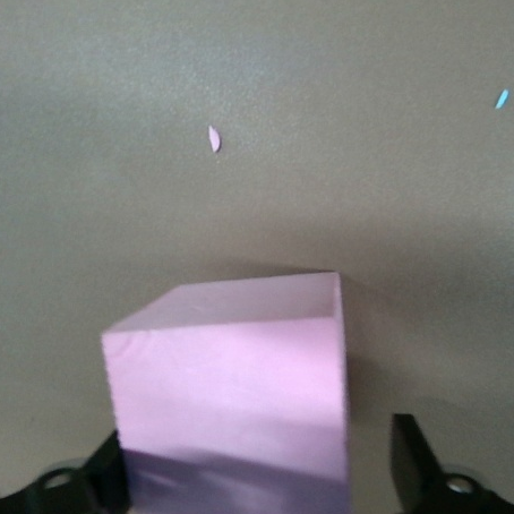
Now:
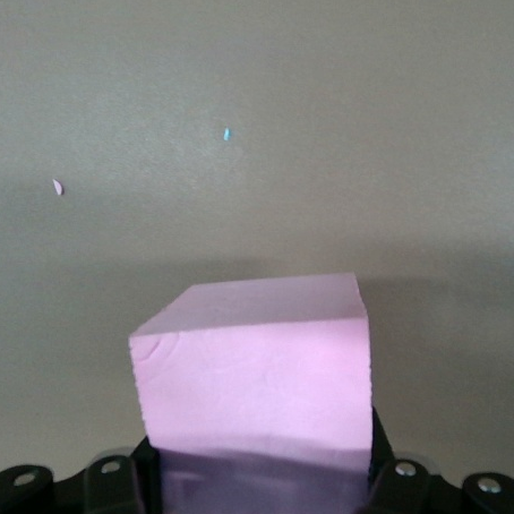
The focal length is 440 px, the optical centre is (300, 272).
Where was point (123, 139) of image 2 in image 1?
[336, 82]
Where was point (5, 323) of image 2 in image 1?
[98, 325]
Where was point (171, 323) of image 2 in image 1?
moved
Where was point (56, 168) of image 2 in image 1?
[219, 109]
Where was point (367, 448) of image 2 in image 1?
moved
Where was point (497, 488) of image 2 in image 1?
on the gripper
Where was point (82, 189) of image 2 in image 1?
[254, 148]
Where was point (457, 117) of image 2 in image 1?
out of view
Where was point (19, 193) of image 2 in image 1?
[155, 138]
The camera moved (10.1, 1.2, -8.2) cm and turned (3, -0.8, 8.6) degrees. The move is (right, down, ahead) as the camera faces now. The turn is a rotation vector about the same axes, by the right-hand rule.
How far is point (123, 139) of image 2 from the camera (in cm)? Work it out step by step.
Same point in image 1: (336, 82)
Lens distortion: small
With the camera's turn undone = (336, 82) rotated by (-3, 0.8, -8.6) degrees = (315, 105)
Shift in x = 315 − 123 = 192 px
Pixels from centre = 315 − 300 = 15 px
Depth = (focal length × move right − pixels from centre × move ahead) ÷ shift = (440 × 10.1 − 15 × (-8.2)) ÷ 192 = (4444 − (-123)) ÷ 192 = 4567 ÷ 192 = 23.8 cm
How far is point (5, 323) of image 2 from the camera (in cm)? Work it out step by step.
Same point in image 1: (98, 325)
Lens distortion: small
With the camera's turn undone = (98, 325) rotated by (-3, 0.8, -8.6) degrees = (115, 377)
Shift in x = 115 − 5 = 110 px
Pixels from centre = 115 − 300 = -185 px
Depth = (focal length × move right − pixels from centre × move ahead) ÷ shift = (440 × 10.1 − (-185) × (-8.2)) ÷ 110 = (4444 − 1517) ÷ 110 = 2927 ÷ 110 = 26.6 cm
